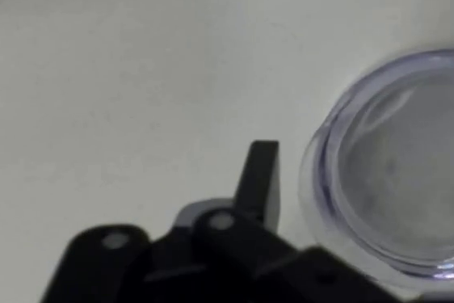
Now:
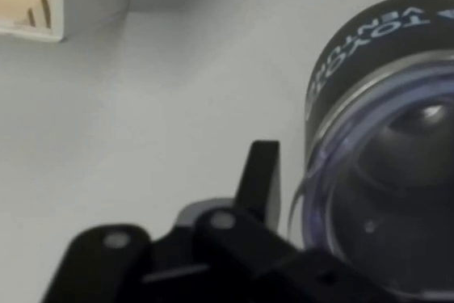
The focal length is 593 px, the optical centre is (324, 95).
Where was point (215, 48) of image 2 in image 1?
out of view
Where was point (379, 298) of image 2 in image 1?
on the gripper
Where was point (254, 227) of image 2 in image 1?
on the gripper
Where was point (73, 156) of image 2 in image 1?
[219, 104]
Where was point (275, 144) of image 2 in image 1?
on the gripper
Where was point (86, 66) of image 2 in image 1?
out of view
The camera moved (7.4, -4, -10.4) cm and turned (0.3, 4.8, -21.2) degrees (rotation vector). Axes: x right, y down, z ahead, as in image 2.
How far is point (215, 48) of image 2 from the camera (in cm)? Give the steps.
In image 1: out of view, so can't triangulate
Depth ≈ 26.4 cm
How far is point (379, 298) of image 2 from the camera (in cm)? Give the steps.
In image 1: it moves with the camera, so can't triangulate
Depth ≈ 8.7 cm
